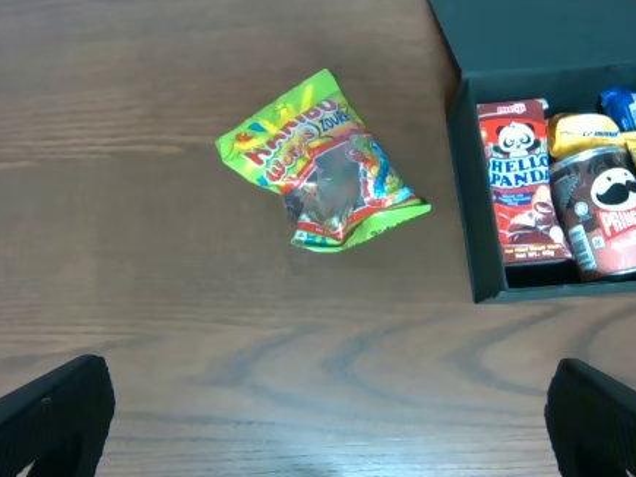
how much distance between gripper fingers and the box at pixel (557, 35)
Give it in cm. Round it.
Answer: My estimate: 43 cm.
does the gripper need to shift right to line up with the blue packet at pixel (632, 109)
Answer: yep
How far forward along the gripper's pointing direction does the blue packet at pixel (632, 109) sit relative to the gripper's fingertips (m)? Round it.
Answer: Approx. 0.34 m.
